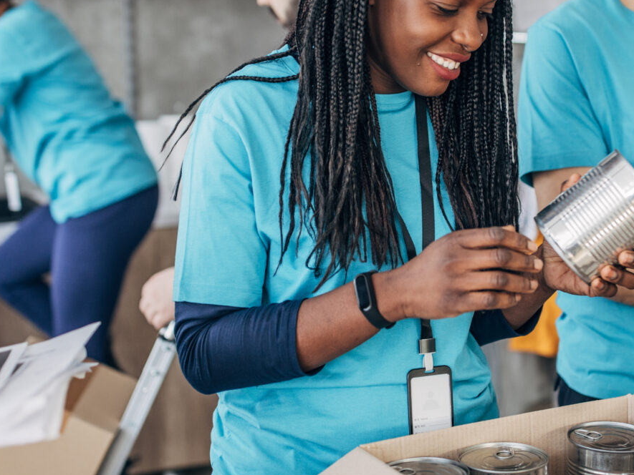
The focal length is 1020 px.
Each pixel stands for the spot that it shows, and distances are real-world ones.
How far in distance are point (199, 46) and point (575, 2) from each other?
2.91 m

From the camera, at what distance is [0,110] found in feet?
9.57

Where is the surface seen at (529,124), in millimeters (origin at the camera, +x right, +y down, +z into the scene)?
(317, -169, 1505)

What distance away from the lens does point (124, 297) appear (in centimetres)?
332

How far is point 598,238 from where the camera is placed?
3.31ft

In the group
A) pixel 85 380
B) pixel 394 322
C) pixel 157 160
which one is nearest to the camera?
pixel 394 322

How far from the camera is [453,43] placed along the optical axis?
111 cm

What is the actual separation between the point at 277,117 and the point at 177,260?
19 cm

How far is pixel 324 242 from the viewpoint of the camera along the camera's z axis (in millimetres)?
1107

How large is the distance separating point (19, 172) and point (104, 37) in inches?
24.7

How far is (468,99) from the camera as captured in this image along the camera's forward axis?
1242mm

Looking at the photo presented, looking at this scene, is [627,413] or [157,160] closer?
[627,413]

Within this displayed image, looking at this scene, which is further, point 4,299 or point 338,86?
point 4,299

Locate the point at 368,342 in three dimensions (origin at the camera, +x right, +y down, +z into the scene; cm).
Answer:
(6, 12, 113)

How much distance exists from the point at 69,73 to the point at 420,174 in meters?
1.97

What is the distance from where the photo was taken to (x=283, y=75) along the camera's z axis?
1155 mm

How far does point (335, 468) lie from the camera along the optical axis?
969 millimetres

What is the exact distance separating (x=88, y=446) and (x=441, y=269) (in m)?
1.54

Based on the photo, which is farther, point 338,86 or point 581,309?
point 581,309

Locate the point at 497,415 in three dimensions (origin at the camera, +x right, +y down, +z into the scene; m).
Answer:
(0.23, 0.23, 1.30)

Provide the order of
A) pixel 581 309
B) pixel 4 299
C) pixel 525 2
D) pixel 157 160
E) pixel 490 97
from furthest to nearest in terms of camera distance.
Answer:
pixel 525 2
pixel 157 160
pixel 4 299
pixel 581 309
pixel 490 97

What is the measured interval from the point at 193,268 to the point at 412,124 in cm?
31

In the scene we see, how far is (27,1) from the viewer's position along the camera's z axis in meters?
2.93
